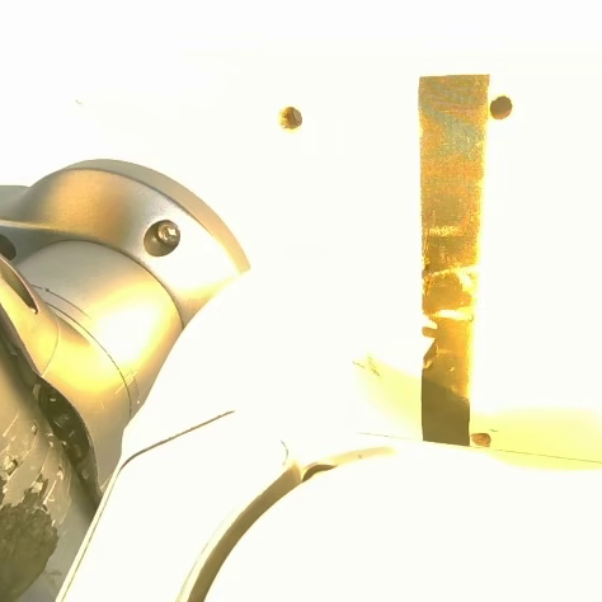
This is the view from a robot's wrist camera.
Would you mind estimating how wide the strip @ (451, 258) is in centimeters? Round it. Answer in a sentence.
Answer:
In reality, the strip @ (451, 258) is 2 cm wide.
depth of the strip @ (451, 258)
In centimeters, please. Round it. Answer in a sentence.
Answer:
The z-distance from the camera to the strip @ (451, 258) is 17 cm.
